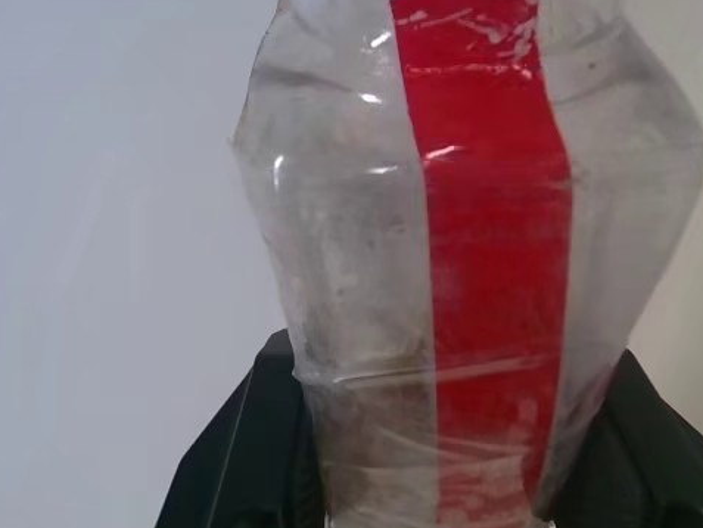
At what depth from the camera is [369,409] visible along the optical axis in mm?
65

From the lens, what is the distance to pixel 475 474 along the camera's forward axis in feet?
0.214

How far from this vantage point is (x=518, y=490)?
0.067 m

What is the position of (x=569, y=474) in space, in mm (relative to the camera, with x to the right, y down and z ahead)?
(27, 26, 69)

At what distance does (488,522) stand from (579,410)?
1.8 cm

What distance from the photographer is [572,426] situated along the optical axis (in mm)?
65

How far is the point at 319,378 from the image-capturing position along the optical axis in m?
0.066

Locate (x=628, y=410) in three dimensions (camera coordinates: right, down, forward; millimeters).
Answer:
(31, 16, 62)

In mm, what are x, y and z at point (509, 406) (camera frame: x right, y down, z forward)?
(17, 15, 62)

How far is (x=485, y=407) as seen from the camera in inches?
2.44

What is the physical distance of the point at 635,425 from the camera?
0.199 feet

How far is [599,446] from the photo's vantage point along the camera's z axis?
0.206 feet

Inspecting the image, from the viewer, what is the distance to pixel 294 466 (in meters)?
0.060
